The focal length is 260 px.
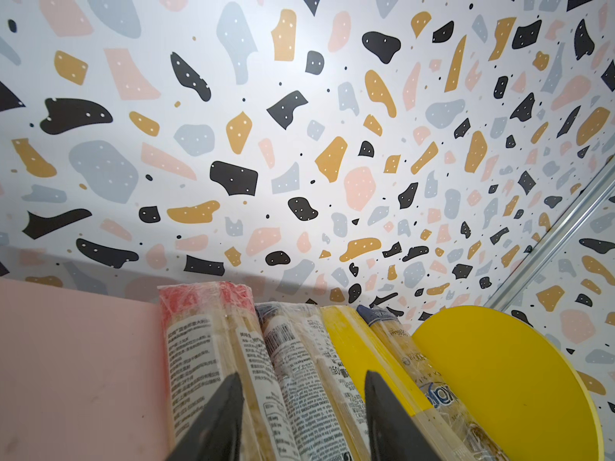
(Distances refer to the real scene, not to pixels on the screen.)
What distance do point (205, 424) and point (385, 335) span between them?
0.969ft

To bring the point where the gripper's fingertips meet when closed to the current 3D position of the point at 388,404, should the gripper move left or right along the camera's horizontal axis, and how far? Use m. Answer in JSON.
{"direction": "right", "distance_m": 0.025}

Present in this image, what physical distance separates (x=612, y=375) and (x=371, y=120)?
632mm

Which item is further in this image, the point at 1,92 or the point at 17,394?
the point at 1,92

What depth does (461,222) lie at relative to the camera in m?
0.484

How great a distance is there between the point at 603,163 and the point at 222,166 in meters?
0.739

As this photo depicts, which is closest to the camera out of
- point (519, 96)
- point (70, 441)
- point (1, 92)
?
point (70, 441)

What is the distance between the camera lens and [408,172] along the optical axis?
0.398m

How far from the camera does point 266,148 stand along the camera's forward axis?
0.313m

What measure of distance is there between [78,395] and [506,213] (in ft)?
2.137

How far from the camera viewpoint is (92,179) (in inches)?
10.50

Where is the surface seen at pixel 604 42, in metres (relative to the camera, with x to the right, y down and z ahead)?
(0.447, -0.264, 0.405)

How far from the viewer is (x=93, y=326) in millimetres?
191

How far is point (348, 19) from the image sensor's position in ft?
0.933

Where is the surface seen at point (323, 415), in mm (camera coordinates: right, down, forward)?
(12, 125, 181)

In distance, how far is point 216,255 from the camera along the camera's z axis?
1.156 feet

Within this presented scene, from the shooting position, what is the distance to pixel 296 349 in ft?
0.738

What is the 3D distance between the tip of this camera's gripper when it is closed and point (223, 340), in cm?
11.8

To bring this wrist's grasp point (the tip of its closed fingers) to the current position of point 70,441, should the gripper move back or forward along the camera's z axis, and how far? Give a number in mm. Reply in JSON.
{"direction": "forward", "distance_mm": 42}

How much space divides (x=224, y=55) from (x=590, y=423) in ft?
1.470

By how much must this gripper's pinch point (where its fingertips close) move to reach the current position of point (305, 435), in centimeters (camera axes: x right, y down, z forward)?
(0.0, 7.5, 7.7)

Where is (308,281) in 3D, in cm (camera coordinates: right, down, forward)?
(0.1, 8.1, 42.9)

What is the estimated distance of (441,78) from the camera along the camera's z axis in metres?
0.349

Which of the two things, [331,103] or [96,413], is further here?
[331,103]

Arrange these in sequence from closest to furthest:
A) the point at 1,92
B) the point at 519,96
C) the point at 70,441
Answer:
the point at 70,441 < the point at 1,92 < the point at 519,96

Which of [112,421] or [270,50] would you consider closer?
[112,421]

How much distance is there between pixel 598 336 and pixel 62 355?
0.810 meters
